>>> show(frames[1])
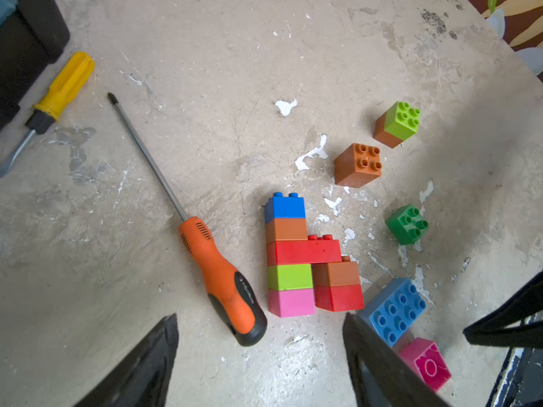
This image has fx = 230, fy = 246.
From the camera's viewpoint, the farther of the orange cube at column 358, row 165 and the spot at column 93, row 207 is the orange cube at column 358, row 165.
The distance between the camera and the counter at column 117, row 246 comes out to 19 cm.
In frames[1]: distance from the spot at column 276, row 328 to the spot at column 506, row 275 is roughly 32 cm
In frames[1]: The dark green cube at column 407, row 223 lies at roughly 26 cm from the camera.
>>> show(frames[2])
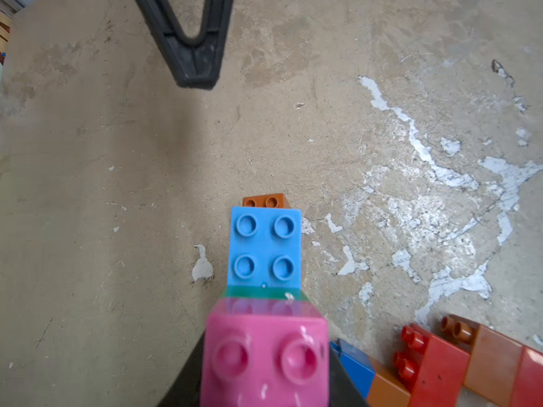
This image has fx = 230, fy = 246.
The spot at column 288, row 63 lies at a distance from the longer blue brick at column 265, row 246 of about 21 cm.
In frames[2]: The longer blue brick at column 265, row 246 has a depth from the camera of 10 cm.
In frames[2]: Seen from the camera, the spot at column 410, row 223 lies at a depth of 18 cm.
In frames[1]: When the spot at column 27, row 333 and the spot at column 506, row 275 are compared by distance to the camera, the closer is the spot at column 27, row 333.
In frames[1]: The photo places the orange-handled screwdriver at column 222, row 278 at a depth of 18 cm.
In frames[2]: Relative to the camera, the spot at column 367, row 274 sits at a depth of 17 cm.
